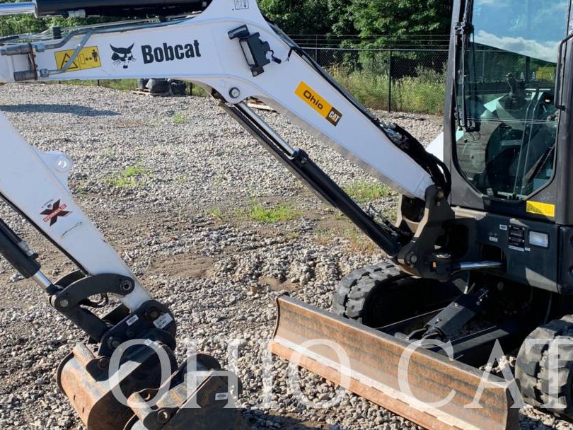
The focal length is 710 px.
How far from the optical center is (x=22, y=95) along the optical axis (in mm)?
23835

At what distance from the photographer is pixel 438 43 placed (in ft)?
88.6

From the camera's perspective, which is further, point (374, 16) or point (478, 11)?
point (374, 16)

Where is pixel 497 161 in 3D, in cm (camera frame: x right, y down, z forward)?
(134, -34, 444)

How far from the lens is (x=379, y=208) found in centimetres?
912

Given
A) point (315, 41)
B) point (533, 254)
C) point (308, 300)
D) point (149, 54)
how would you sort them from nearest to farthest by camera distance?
1. point (149, 54)
2. point (533, 254)
3. point (308, 300)
4. point (315, 41)

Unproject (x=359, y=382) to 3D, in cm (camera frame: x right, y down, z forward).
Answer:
(45, 101, 435)

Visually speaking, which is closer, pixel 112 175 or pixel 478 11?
pixel 478 11

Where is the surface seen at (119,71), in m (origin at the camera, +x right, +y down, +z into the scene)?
(-0.82, -0.71, 3.52)

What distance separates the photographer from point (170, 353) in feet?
12.0

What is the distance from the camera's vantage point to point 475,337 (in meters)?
4.49

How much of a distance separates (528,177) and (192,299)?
3.02m

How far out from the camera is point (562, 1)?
13.1 feet

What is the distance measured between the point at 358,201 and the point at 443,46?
1914 cm

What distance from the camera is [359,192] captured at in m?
9.64

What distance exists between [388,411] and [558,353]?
40.7 inches

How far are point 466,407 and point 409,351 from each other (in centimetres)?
45

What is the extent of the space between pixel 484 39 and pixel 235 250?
12.2 feet

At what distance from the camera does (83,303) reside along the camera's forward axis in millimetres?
3775

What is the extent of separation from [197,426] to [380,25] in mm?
26731

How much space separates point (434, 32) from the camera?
26823mm

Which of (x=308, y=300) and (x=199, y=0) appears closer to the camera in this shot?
(x=199, y=0)

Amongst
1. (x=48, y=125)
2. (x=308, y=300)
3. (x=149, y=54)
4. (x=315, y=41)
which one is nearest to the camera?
(x=149, y=54)
